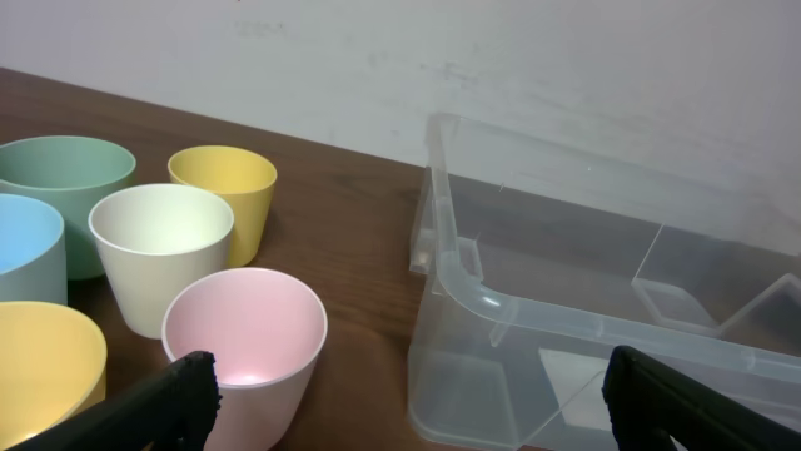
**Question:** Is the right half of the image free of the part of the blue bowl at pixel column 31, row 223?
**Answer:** yes

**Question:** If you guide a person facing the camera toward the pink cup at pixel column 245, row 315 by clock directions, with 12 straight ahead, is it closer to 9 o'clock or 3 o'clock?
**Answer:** 3 o'clock

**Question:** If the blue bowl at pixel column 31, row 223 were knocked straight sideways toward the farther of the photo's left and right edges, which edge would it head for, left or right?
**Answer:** right

